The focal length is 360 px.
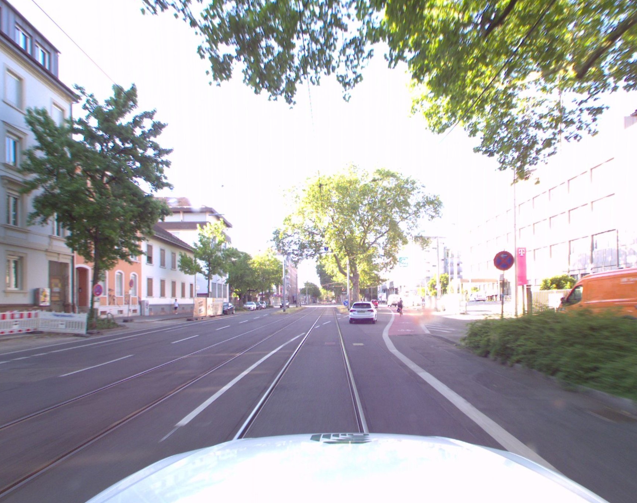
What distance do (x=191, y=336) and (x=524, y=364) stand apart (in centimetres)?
1365

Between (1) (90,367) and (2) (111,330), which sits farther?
(2) (111,330)

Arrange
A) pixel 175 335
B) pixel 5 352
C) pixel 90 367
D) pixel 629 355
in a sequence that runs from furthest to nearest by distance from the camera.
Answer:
pixel 175 335, pixel 5 352, pixel 90 367, pixel 629 355

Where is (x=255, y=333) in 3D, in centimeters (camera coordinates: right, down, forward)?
(-304, 395, 1730)

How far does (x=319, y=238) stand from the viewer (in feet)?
200

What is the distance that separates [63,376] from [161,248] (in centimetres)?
3343

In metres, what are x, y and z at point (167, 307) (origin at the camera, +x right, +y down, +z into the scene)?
(-16.44, 6.14, 39.73)

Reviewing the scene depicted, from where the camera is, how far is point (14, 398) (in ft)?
19.2

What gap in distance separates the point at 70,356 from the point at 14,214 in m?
15.3

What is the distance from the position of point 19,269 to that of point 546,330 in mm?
25820

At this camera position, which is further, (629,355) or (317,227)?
(317,227)

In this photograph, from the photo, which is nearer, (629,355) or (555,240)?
(629,355)

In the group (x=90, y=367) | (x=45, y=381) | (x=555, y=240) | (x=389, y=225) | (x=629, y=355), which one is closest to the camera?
(x=629, y=355)

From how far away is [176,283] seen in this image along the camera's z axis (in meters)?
42.4

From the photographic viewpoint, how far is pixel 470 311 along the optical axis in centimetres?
3516

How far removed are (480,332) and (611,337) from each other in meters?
4.21

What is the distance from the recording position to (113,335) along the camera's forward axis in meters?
18.6

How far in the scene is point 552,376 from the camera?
631cm

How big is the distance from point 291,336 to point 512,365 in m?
9.45

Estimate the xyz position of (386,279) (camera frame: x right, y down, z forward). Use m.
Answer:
(12.01, 5.02, 62.48)

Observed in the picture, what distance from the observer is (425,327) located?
63.3 ft

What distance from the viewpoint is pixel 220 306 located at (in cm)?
3931

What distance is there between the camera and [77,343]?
48.3 feet
